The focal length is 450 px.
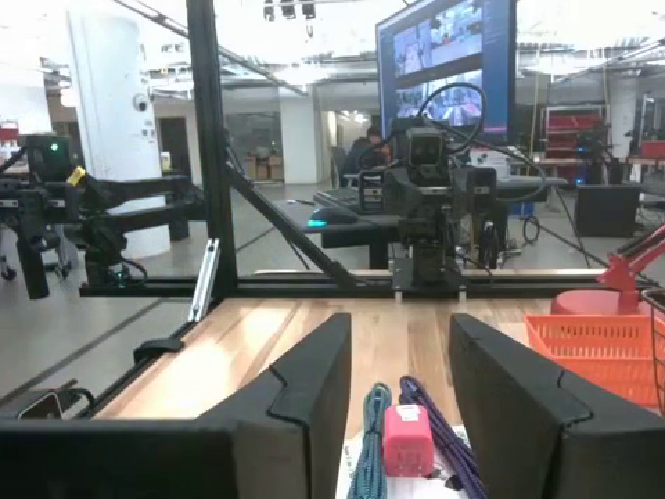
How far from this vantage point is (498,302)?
715 mm

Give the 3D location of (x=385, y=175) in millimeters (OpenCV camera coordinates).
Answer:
(71, -98, 593)

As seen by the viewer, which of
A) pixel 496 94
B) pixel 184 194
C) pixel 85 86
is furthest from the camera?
pixel 85 86

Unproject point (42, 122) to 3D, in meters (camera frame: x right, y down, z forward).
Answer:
(-2.751, -1.205, 4.436)

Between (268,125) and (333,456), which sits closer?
(333,456)

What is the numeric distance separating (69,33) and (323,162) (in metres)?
2.191

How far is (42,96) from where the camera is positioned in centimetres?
442.8

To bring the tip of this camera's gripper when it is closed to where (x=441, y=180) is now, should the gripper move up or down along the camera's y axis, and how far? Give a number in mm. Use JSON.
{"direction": "up", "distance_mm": 113}

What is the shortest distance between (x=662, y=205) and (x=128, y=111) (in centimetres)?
430.2

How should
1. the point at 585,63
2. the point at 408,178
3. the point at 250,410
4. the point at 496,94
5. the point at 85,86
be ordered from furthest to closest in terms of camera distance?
1. the point at 585,63
2. the point at 85,86
3. the point at 496,94
4. the point at 408,178
5. the point at 250,410

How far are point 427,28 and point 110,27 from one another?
10.125ft

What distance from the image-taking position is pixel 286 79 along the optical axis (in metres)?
4.210

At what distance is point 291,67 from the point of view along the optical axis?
4172mm

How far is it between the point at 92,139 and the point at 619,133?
456.1 cm

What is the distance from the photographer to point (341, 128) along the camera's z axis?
14.079ft

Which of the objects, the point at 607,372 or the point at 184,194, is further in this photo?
the point at 184,194

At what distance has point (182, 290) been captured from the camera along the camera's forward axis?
32.38 inches

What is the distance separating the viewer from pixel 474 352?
86 millimetres

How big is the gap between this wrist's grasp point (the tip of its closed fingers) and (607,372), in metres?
0.407

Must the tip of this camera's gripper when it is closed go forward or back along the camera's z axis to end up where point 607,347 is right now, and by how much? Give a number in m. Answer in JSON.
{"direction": "forward", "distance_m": 0.380}

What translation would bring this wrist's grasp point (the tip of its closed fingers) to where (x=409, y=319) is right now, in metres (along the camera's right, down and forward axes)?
(0.098, 0.085, 0.560)

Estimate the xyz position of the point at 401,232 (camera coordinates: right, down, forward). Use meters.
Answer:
(0.116, -0.029, 0.751)

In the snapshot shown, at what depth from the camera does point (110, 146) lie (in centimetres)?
351.9

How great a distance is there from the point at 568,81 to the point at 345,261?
13.123 ft

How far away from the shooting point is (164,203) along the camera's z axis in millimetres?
908

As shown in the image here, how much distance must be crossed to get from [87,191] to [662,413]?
0.866 m

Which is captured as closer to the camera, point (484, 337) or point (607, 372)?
point (484, 337)
